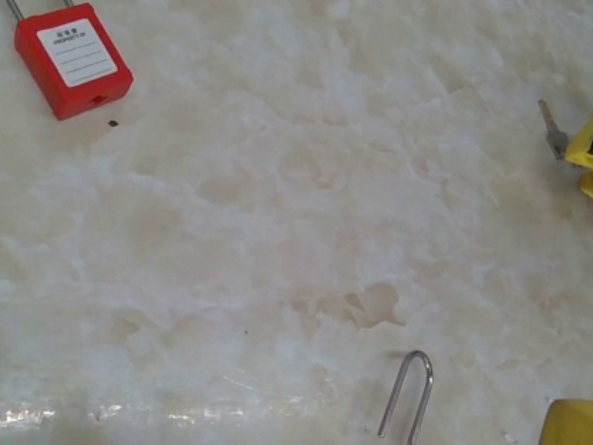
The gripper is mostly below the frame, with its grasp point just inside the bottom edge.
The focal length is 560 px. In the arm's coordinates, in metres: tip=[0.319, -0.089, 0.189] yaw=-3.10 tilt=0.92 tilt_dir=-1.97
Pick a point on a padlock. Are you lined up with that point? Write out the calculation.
Padlock: at (66, 49)
Going straight down, the gripper lands at: (63, 422)
Offset right in the image: about -0.024 m
Offset up in the image: about 0.165 m
Image right, in the arm's axes = (cos(yaw), sin(yaw)) = (cos(-3.10), sin(-3.10)) = (-0.999, -0.042)
Image up, in the arm's axes = (-sin(yaw), cos(yaw)) = (0.042, -0.999)
Move = offset right * image right + offset up * image up = -0.024 * (-0.999, -0.042) + 0.165 * (0.042, -0.999) = (0.031, -0.164) m
Target = tip + move = (0.319, -0.089) + (0.031, -0.164) = (0.350, -0.253) m
Length of the move = sqrt(0.031^2 + (-0.164)^2) = 0.167 m
Lined up (within 0.02 m)? 0.167 >= 0.02, so no
